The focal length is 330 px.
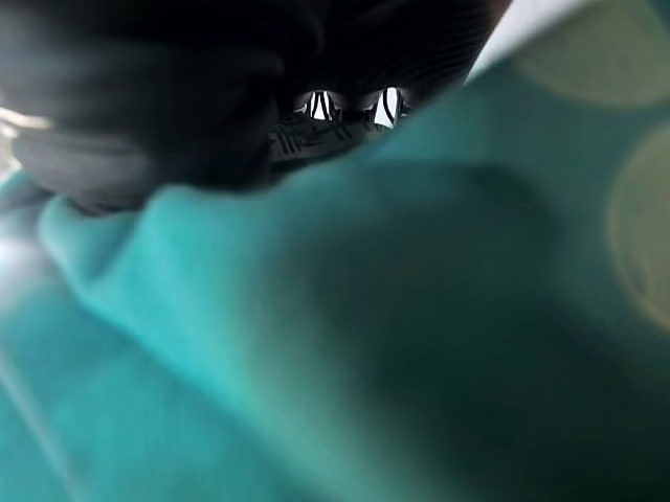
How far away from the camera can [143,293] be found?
0.060 metres

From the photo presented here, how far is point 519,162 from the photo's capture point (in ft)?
0.208

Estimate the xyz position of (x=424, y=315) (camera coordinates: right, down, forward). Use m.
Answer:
(0.018, 0.008, 0.057)

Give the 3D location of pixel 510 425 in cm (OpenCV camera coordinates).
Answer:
(3.6, 2.9, 6.1)

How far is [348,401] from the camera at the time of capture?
0.233 ft

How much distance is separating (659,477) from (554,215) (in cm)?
5.7

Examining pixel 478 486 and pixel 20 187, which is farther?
pixel 20 187

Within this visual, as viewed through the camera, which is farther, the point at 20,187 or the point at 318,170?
the point at 20,187

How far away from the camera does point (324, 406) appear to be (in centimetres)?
6.9

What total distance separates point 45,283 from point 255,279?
5.9 centimetres

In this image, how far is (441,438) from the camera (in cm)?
6.5

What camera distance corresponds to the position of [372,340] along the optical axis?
7.0cm

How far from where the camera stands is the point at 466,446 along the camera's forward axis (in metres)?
0.063

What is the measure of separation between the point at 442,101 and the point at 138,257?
0.219 ft

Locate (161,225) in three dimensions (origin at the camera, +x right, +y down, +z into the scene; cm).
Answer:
(-3.1, -0.8, 6.5)

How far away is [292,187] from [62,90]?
0.209 ft

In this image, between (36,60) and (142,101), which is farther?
(142,101)

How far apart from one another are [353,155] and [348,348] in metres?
0.041

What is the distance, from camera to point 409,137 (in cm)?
6.9

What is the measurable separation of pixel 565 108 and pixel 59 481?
0.132 m

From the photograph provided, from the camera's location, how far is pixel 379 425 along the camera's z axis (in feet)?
0.233
